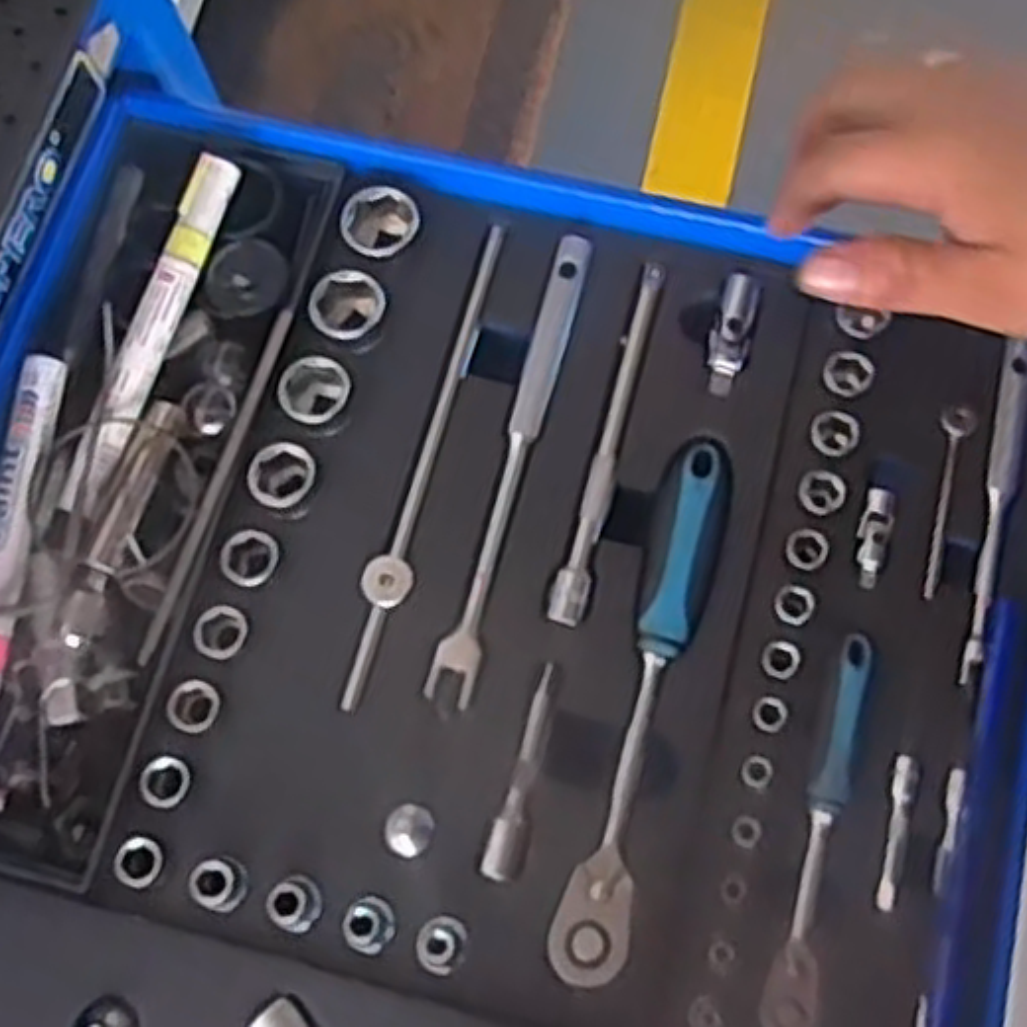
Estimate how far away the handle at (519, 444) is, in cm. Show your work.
Opposite edges: (585, 237), (453, 699)
Physical size ≈ 17.6 cm
Apparent size = √((585 − 453)² + (699 − 237)²) = 480 px
Focal length ≈ 1290 px
Distance = focal length × physical size ÷ apparent size = 1290 × 17.6 ÷ 480 = 47.3 cm
